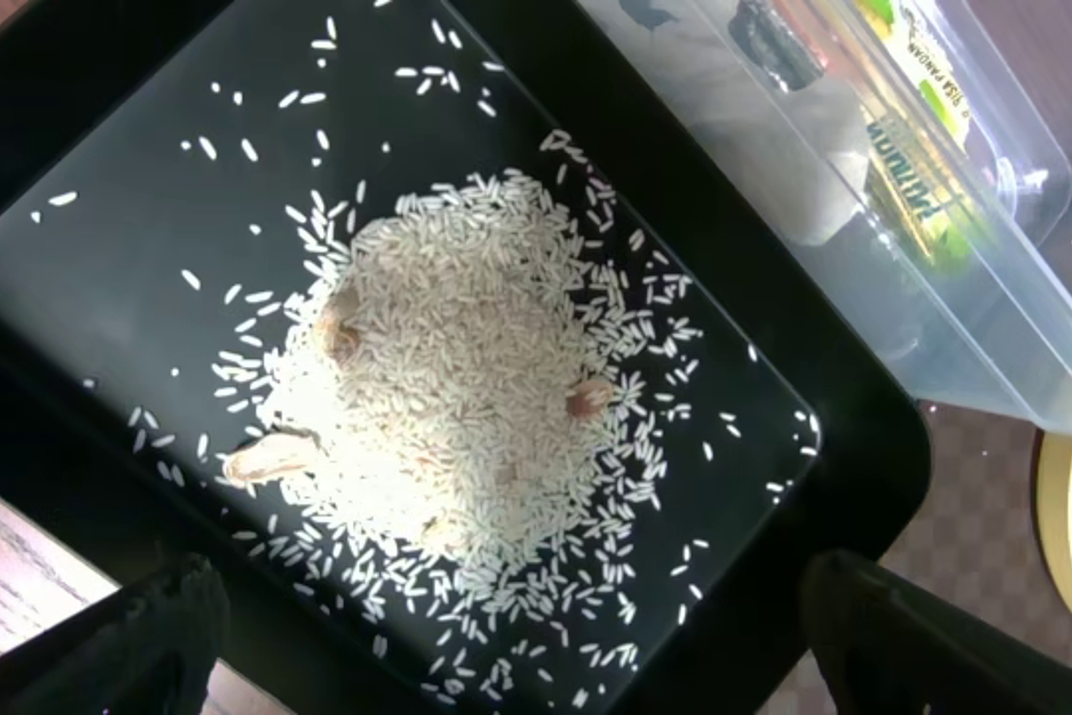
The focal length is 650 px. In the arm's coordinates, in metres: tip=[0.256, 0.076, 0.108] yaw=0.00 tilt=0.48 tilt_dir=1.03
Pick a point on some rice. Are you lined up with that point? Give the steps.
Rice: pixel (463, 378)
Going straight down, the gripper lands at: (413, 447)
Gap right in the image ~ 0.016 m
Gap up in the image ~ 0.022 m
Image right, in the arm's axes = (cos(yaw), sin(yaw)) = (cos(0.00), sin(0.00)) = (1.000, 0.000)
Image up, in the arm's axes = (-sin(yaw), cos(yaw)) = (0.000, 1.000)
Move = gap right * image right + gap up * image up = 0.016 * (1.000, 0.000) + 0.022 * (0.000, 1.000) = (0.016, 0.022) m
Target = tip + move = (0.256, 0.076) + (0.016, 0.022) = (0.272, 0.098) m
Distance to move = sqrt(0.016**2 + 0.022**2) = 0.027 m
Lined up (within 0.02 m)? 0.027 >= 0.02, so no
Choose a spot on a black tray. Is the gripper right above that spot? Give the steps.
Black tray: pixel (862, 457)
Going straight down, the gripper lands at: (413, 447)
Gap right in the image ~ 0.161 m
Gap up in the image ~ -0.007 m
Image right, in the arm's axes = (cos(yaw), sin(yaw)) = (cos(0.00), sin(0.00)) = (1.000, 0.000)
Image up, in the arm's axes = (-sin(yaw), cos(yaw)) = (0.000, 1.000)
Move = gap right * image right + gap up * image up = 0.161 * (1.000, 0.000) + (-0.007) * (0.000, 1.000) = (0.161, -0.007) m
Target = tip + move = (0.256, 0.076) + (0.161, -0.007) = (0.417, 0.069) m
Distance to move = sqrt(0.161**2 + (-0.007)**2) = 0.161 m
Lined up (within 0.02 m)? 0.161 >= 0.02, so no
